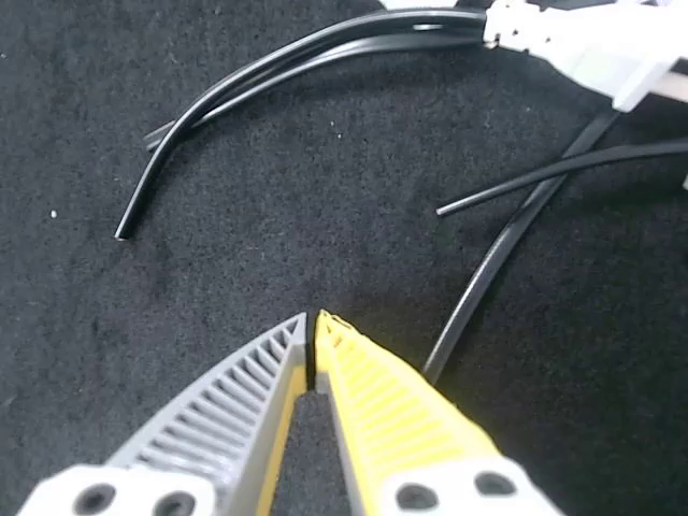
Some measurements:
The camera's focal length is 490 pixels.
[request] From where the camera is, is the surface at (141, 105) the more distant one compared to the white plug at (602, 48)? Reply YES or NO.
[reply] YES.
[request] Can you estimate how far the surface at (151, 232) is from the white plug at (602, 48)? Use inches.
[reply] Roughly 5.0 inches.
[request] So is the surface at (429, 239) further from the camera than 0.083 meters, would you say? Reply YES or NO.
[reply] YES.
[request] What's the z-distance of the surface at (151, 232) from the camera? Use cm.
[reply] Its depth is about 15.0 centimeters.
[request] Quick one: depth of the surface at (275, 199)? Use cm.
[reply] 14.2 centimeters from the camera.
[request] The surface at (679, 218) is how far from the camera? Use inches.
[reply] Depth: 4.7 inches.
